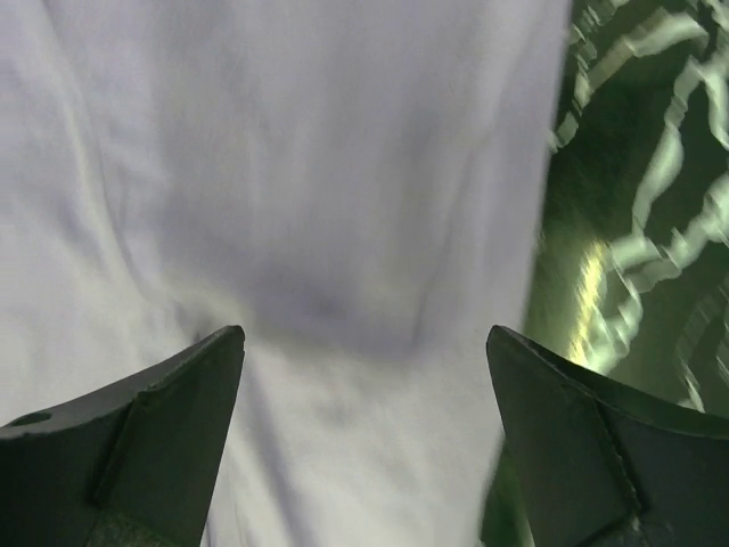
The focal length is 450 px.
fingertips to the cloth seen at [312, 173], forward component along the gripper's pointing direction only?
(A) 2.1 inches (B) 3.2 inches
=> A
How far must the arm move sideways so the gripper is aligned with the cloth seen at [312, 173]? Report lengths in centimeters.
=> left: 1.9 centimeters
